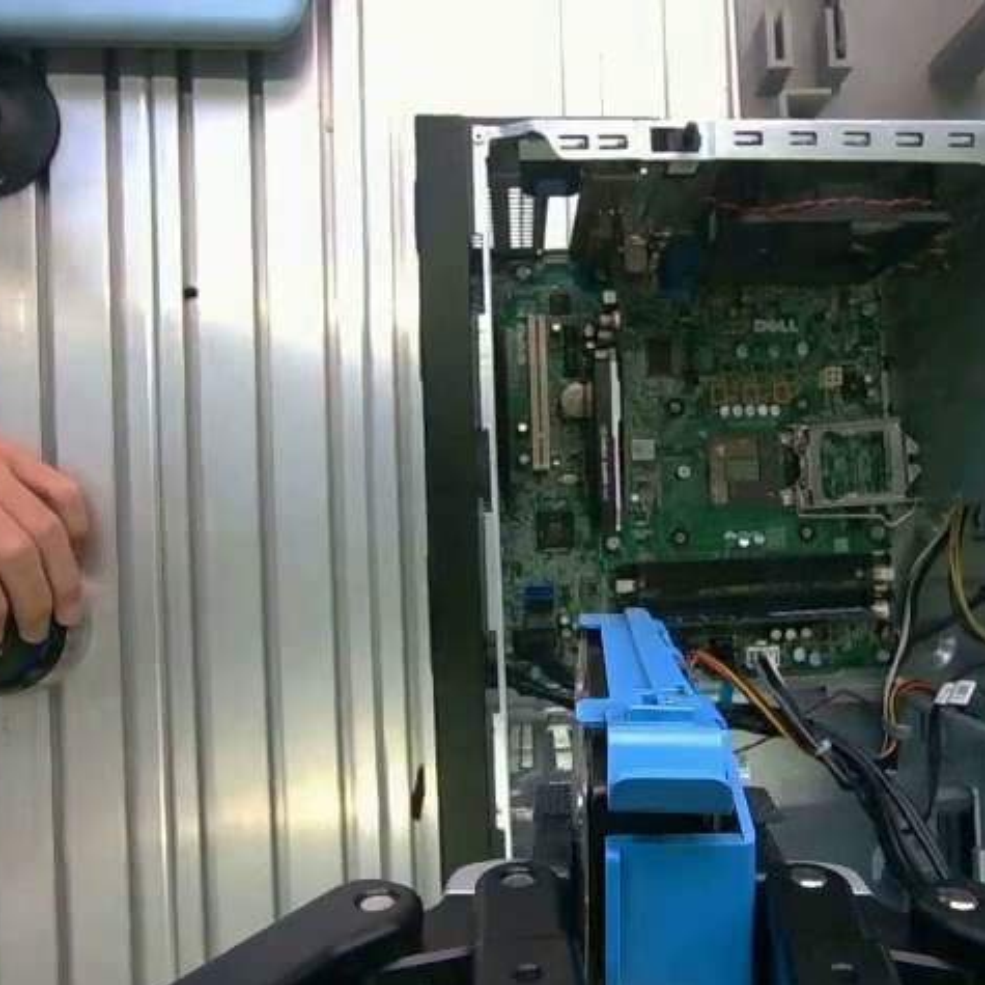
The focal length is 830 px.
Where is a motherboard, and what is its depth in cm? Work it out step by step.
Position in the image: (708, 461)
Edges: (700, 293), (714, 652)
Size in the image = sqrt((714 - 700)^2 + (652 - 293)^2) = 359 px
True size ≈ 20.6 cm
Depth = focal length * true size / size in the image = 830 * 20.6 / 359 = 47.6 cm
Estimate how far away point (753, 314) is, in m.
0.479
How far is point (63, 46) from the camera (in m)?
0.468
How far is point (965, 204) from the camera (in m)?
0.372
